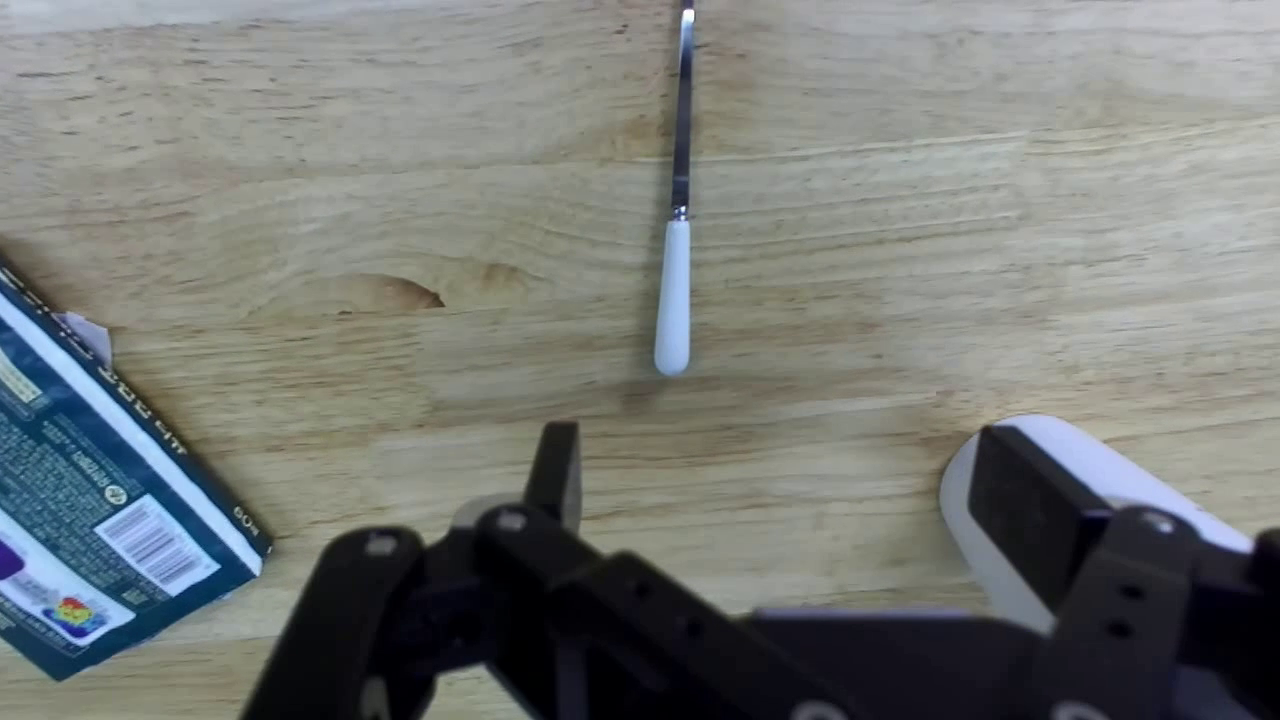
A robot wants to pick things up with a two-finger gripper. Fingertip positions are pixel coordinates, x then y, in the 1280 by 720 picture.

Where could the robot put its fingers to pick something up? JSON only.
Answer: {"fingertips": [[625, 314], [715, 305]]}

